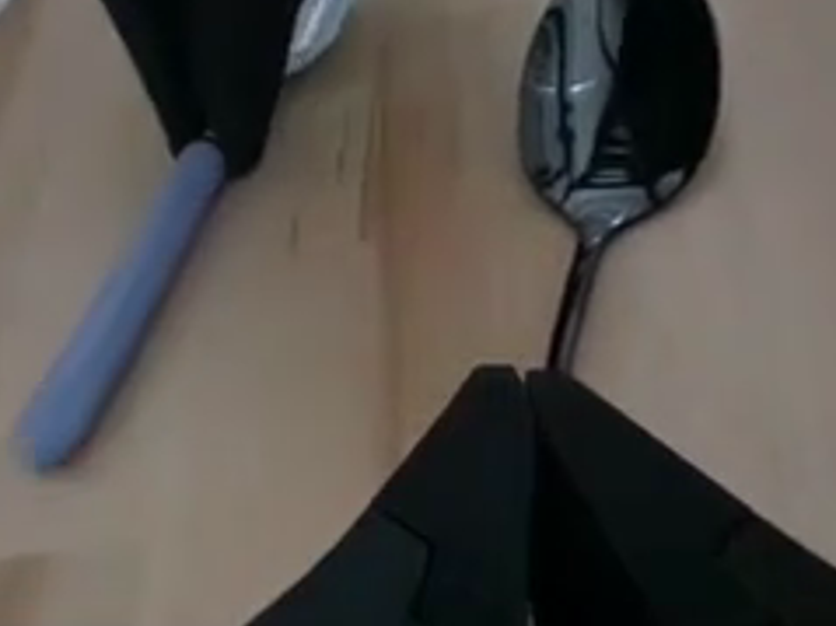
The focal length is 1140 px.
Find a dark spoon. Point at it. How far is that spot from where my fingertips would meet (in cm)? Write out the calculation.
Where the fingertips would meet: at (539, 436), depth ≈ 11.0 cm
Dark spoon: at (620, 89), depth ≈ 23.6 cm
Forward = object depth - fingertip depth = 23.6 - 11.0 = 12.6 cm
Right of the fingertips ≈ 2.9 cm
Down from the fingertips ≈ -5.0 cm
Straight-line distance = √(forward² + right² + down²) = √(12.6² + 2.9² + (-5.0)²) = 13.9 cm
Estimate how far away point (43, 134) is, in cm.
30.5
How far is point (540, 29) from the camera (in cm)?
25.2
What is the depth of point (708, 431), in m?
0.202
